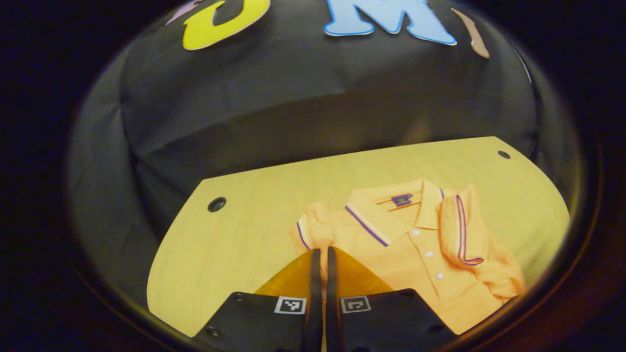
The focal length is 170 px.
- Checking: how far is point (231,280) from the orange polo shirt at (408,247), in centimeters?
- 27.5 cm.
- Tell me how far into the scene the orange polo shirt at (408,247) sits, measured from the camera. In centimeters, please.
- 19.3 cm.
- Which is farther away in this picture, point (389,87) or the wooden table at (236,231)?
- Point (389,87).
